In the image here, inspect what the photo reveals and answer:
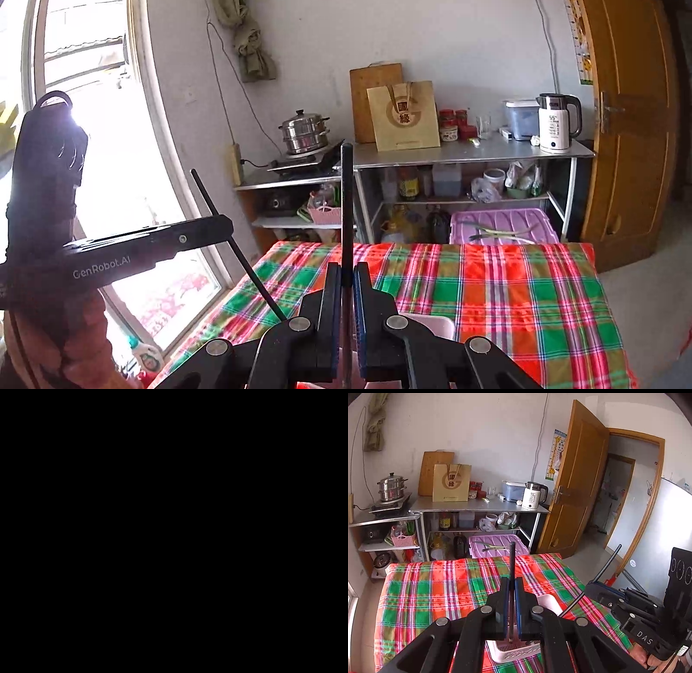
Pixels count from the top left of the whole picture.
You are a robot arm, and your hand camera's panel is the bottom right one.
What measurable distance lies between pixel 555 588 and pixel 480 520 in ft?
3.822

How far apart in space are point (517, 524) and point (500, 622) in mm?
1604

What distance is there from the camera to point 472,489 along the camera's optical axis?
4.233ft

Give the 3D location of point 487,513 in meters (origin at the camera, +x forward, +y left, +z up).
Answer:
(1.547, 0.356, 0.209)

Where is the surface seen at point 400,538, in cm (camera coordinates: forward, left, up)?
(82.7, 92.3, -2.2)

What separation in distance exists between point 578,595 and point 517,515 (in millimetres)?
1245

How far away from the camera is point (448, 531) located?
1.308 m

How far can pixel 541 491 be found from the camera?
1.261 m

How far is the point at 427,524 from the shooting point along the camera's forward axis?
113.1 cm

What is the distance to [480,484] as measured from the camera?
4.529ft

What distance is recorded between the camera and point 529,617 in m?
0.073

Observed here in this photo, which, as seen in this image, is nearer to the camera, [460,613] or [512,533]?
[460,613]

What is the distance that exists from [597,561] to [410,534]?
8.504ft

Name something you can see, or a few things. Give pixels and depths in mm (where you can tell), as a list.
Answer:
- plaid counter (432, 590): 371 mm
- black chopstick (512, 567)
- pink utensil caddy (519, 654)

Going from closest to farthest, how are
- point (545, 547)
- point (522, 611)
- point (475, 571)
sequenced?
point (522, 611) → point (475, 571) → point (545, 547)

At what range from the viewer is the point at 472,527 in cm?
142.9

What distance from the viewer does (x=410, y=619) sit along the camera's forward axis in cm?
25.4

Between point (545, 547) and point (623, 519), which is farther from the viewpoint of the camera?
point (623, 519)
